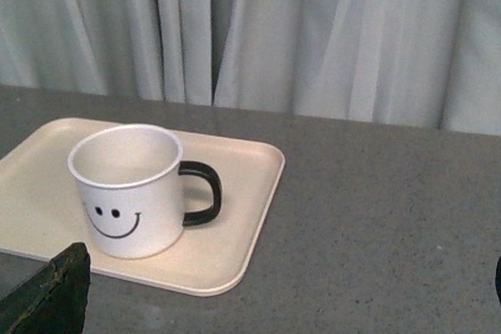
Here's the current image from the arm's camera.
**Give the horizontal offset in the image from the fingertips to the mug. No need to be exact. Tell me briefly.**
For the mug: 5 inches to the left.

